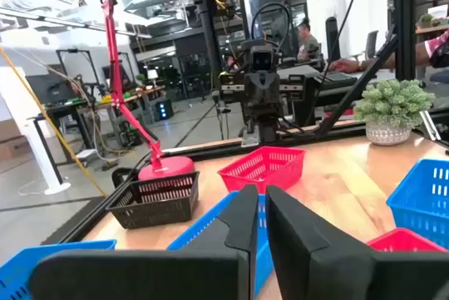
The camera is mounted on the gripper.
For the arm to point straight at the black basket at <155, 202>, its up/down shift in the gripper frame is 18.2 cm down.
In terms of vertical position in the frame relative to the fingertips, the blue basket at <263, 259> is further down.
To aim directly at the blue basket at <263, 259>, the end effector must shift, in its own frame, down.
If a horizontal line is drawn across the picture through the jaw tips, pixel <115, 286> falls below it.
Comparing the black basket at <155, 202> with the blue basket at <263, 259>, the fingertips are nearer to the blue basket.
